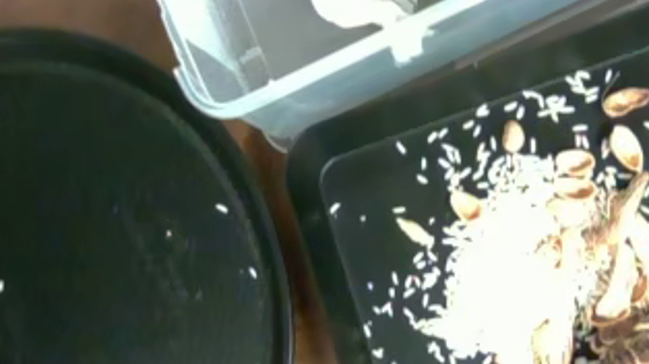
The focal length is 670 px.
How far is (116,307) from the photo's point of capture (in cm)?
38.3

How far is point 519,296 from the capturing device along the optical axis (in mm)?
336

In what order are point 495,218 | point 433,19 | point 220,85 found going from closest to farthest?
point 433,19 → point 220,85 → point 495,218

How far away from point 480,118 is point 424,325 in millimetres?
111

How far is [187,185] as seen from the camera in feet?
1.26

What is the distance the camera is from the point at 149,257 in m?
0.38

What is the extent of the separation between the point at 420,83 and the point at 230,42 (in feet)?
0.36

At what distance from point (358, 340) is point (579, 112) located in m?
0.16

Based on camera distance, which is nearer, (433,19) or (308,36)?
(433,19)

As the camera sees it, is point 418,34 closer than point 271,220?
Yes

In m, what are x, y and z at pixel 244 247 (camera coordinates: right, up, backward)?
(-0.045, -0.037, -0.373)

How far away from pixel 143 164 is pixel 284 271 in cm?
11.1

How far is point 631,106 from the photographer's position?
13.43 inches

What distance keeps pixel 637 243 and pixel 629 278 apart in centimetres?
1.7

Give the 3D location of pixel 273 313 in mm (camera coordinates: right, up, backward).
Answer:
(-28, -71, -360)

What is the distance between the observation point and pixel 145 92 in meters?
0.40

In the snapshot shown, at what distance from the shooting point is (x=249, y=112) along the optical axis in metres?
0.28

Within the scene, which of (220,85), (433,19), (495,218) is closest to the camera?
(433,19)

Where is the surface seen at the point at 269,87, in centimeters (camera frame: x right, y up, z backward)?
(-2.2, 3.8, -27.3)

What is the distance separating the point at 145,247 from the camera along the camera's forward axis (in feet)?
1.26

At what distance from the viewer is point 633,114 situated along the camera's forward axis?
0.34 metres

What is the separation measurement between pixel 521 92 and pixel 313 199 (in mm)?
122
